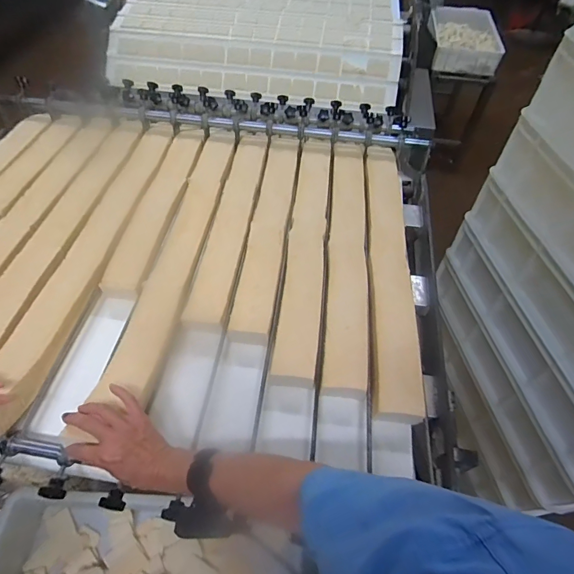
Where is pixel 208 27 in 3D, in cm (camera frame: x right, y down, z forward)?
(-31.2, -103.4, 149.5)

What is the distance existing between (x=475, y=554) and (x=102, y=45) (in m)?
1.801

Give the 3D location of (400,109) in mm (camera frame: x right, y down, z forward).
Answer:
(446, -695, 1469)

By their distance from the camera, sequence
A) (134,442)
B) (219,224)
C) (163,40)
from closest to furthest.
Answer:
(134,442) → (219,224) → (163,40)

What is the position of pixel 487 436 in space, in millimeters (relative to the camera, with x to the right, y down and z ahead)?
(540, 401, 1012)

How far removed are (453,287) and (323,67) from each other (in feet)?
3.151

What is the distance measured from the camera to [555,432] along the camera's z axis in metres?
0.776

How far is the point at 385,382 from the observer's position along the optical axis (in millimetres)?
643

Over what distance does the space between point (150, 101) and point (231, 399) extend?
102.2 cm

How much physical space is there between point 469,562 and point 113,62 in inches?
68.28

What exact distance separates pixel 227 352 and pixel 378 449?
31.7cm

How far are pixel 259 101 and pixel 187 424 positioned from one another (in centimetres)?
104.1

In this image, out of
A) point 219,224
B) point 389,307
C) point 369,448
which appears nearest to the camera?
point 369,448

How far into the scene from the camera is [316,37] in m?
1.469

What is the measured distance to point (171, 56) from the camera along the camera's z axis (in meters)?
1.456

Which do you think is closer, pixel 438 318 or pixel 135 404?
pixel 135 404

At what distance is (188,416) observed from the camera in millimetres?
658

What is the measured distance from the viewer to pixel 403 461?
2.022 feet

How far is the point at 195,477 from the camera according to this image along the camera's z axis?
503 mm

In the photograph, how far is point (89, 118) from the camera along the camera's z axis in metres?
1.072

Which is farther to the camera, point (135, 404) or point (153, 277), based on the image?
point (153, 277)

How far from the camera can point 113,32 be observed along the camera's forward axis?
1459mm

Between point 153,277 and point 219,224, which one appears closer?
point 153,277
